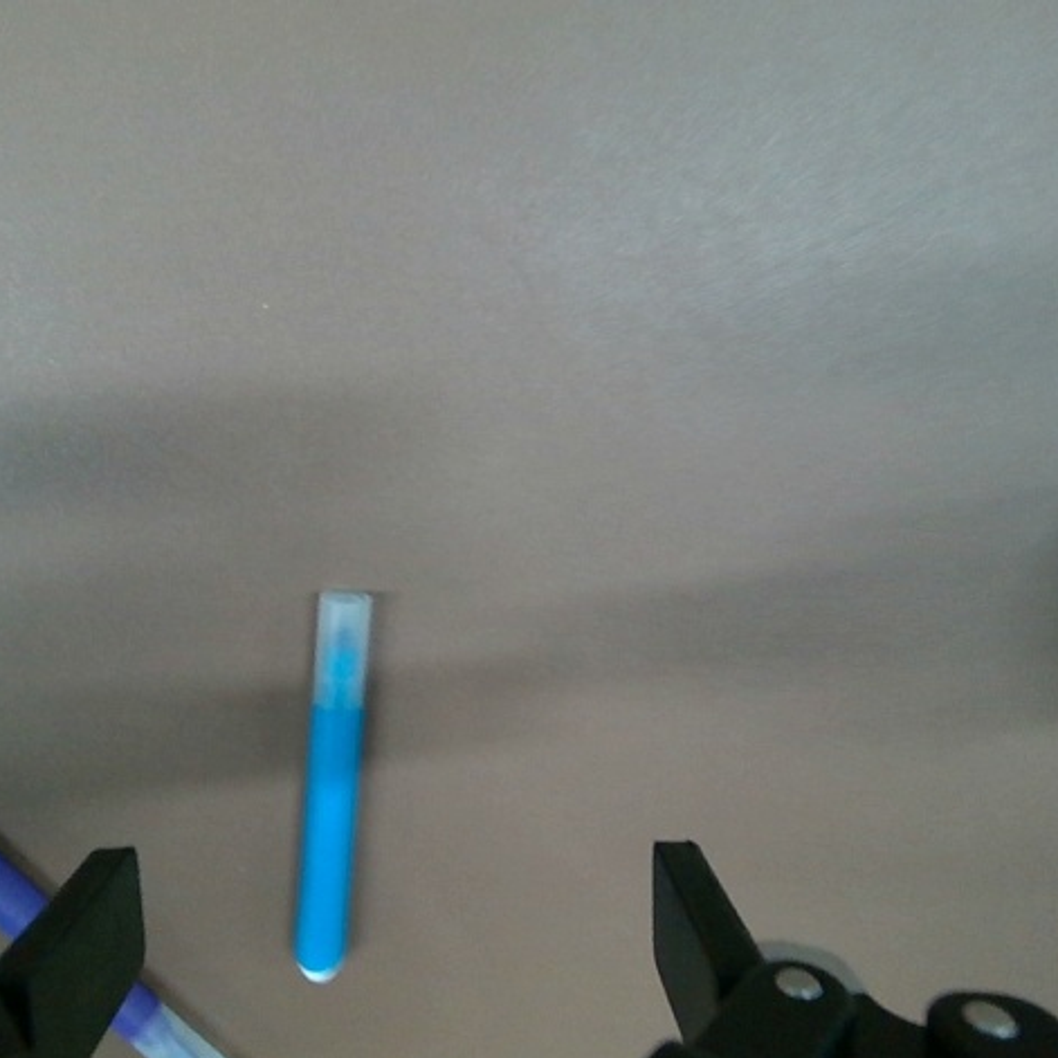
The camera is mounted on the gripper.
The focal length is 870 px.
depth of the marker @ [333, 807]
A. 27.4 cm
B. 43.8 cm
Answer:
A. 27.4 cm
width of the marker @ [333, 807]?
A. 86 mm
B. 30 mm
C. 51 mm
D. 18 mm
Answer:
D. 18 mm
